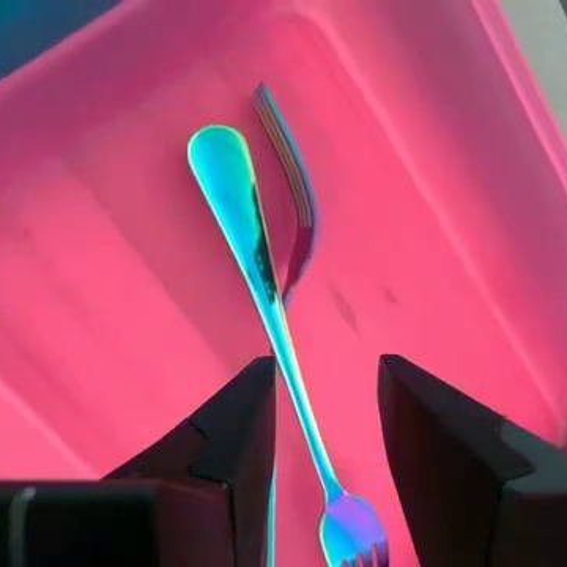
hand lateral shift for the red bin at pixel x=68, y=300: 0.08 m to the left
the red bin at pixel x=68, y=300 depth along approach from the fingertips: 0.06 m
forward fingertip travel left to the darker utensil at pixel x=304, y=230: 0.09 m
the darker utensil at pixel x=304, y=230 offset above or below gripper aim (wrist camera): 0.01 m up
